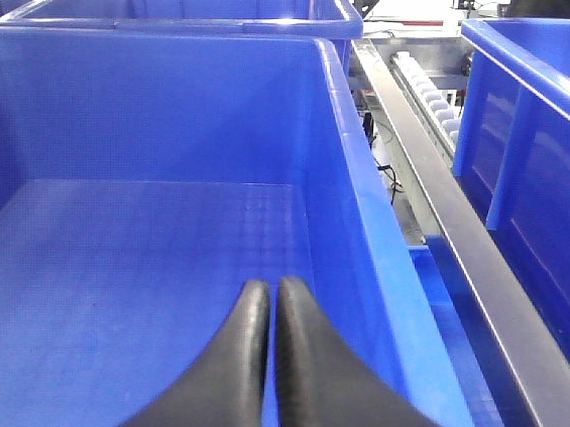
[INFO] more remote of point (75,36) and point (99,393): Point (75,36)
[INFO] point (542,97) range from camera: 352 mm
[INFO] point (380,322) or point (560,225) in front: Point (380,322)
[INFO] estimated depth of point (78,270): 415 mm
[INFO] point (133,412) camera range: 309 mm
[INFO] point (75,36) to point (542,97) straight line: 388 mm
